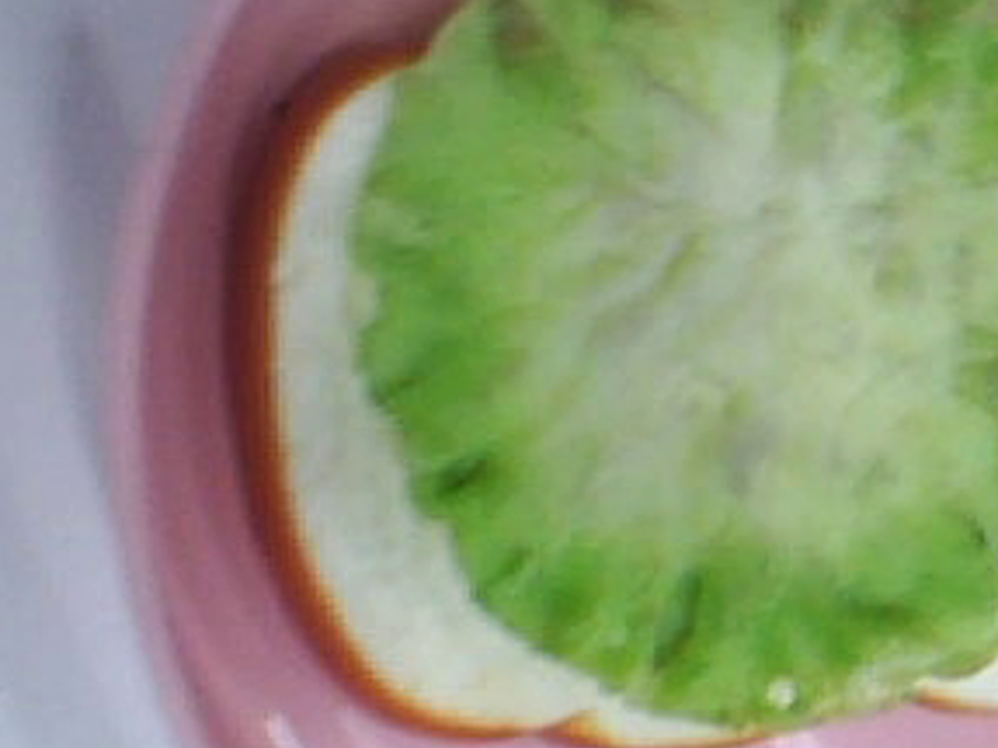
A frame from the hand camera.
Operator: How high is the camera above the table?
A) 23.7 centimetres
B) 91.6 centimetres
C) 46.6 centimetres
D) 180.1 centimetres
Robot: A)
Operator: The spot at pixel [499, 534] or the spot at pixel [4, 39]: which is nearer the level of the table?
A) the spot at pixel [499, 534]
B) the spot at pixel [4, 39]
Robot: B)
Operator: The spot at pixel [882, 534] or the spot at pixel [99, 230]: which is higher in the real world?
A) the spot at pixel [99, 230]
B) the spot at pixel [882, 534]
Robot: B)
